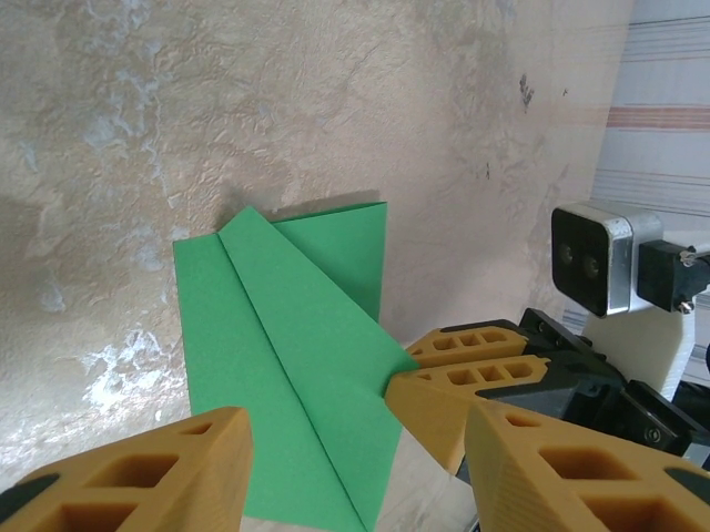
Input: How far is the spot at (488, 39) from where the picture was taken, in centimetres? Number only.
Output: 24.4
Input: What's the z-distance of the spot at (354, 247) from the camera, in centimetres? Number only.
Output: 17.9
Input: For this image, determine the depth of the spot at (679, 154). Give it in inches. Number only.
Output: 21.6
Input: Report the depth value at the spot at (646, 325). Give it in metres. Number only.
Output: 0.174
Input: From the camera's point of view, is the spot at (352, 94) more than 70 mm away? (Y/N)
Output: Y.
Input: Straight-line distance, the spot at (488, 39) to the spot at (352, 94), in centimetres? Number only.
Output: 12.7
